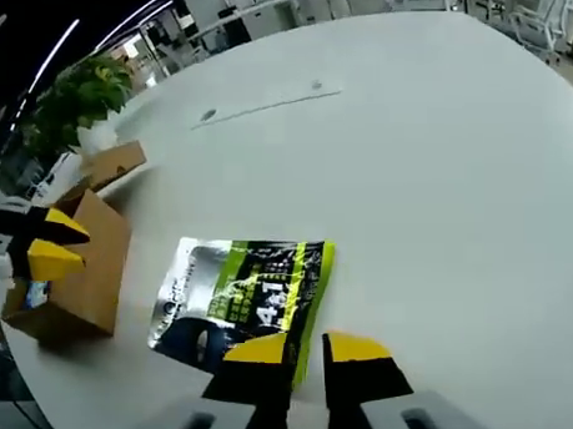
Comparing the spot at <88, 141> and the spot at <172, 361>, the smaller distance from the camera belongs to the spot at <172, 361>.
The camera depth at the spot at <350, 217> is 8.4 inches.
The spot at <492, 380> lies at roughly 3.9 inches from the camera.
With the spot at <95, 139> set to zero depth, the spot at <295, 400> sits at -17.8 inches.
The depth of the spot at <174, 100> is 25.4 inches.
